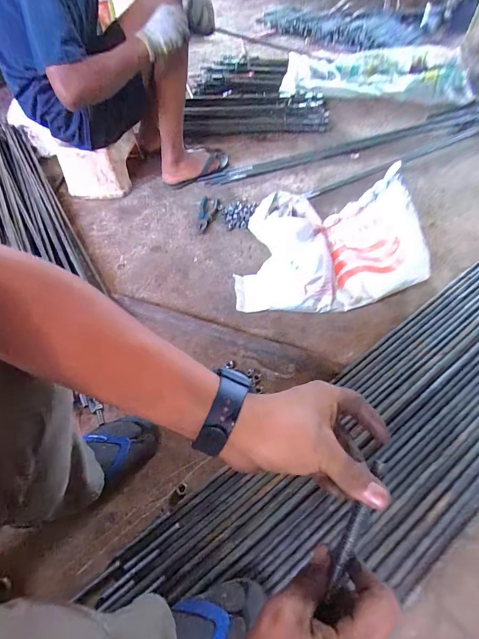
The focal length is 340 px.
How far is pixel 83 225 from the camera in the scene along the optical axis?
1123 mm

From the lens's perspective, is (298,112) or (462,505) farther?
(298,112)

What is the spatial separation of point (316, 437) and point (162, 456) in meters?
0.50

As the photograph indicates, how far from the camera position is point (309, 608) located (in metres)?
0.21

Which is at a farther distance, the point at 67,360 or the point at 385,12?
the point at 385,12

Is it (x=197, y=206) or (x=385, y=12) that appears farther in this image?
(x=385, y=12)

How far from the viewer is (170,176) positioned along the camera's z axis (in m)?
1.16

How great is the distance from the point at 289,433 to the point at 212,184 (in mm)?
1088

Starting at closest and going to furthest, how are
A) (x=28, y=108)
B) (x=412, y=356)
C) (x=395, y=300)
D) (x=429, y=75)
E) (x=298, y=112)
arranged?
(x=412, y=356), (x=395, y=300), (x=28, y=108), (x=298, y=112), (x=429, y=75)

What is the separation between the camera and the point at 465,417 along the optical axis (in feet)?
2.18

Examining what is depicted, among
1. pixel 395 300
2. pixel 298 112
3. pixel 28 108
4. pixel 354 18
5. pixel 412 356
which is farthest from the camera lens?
pixel 354 18

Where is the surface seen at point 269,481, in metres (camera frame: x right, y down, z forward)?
(0.054, 0.289, 0.601)

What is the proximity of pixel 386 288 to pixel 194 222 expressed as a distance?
0.59 m

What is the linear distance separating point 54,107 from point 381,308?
0.99m

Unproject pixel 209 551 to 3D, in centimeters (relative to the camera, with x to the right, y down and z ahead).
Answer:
(-4.8, 37.9, 54.9)

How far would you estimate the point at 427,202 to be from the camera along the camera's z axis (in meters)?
1.06

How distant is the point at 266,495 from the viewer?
1.938 ft

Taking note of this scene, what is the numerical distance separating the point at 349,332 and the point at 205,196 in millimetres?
668

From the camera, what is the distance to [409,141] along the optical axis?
1.29 metres

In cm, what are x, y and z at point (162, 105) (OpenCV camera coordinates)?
(-23.9, -66.4, 104.6)

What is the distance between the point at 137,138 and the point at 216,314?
2.536ft

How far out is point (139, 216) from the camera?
1105 mm

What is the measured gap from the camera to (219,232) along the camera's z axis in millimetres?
1039
